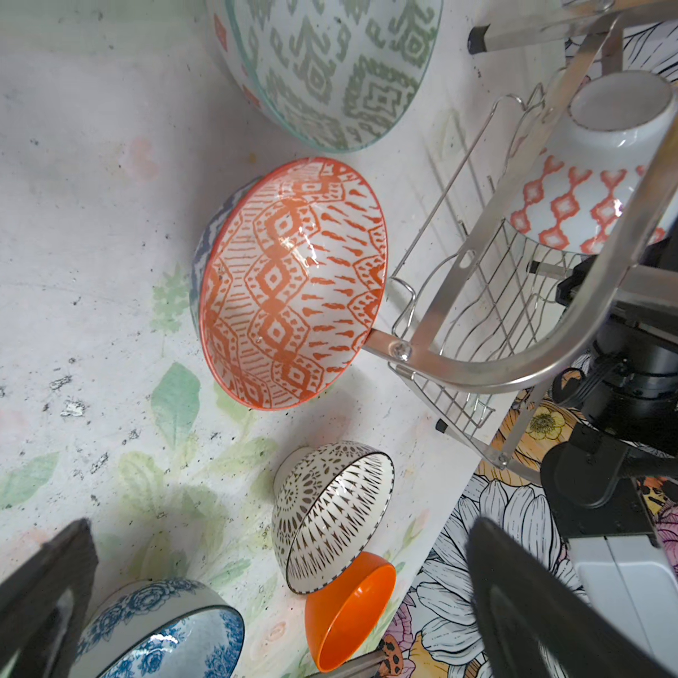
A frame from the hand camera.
Is the dish rack @ 487,379 leftward or rightward of the gripper?
Answer: right
If we only count the gripper's forward direction, how far is the dish rack @ 487,379 from the fingertips, in millimeters? No need to be exact.
Answer: 86
